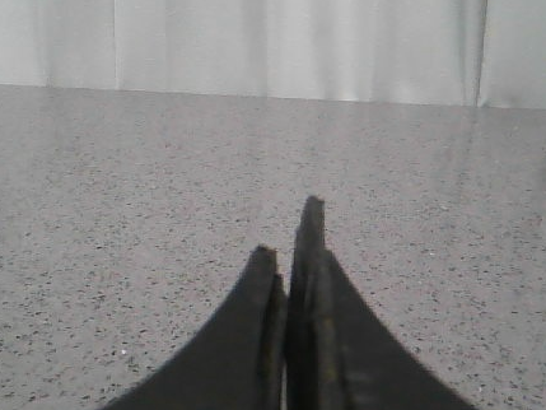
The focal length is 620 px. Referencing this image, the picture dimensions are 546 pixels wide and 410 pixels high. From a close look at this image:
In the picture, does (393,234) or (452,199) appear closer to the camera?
(393,234)

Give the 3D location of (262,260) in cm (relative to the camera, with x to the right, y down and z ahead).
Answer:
(-0.2, 1.0, 12.0)

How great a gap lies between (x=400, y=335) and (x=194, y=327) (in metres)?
0.098

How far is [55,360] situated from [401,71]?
583mm

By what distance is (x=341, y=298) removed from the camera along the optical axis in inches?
3.88

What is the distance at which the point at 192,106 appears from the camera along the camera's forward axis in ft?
2.351

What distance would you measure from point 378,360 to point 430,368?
0.698 ft

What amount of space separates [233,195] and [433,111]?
36.8 cm

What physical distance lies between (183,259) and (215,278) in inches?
1.16

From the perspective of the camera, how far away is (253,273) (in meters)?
0.114

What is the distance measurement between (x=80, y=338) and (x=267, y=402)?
0.783 feet

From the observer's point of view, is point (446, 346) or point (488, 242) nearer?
point (446, 346)

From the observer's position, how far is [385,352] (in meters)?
0.084

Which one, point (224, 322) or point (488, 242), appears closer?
point (224, 322)

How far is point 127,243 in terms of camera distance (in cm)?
38.5

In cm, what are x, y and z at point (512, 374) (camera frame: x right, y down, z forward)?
(10.5, 7.4, 27.7)

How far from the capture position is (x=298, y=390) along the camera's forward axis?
9.9 cm

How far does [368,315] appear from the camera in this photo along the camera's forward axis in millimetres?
94

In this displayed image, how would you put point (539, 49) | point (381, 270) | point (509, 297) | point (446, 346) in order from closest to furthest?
point (446, 346), point (509, 297), point (381, 270), point (539, 49)

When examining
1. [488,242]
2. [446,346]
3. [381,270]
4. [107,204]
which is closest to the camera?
[446,346]

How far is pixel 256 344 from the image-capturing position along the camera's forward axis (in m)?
0.085

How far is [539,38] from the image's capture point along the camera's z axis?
2.382 feet

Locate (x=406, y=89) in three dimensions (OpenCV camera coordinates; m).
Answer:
(0.166, -0.143, 0.761)
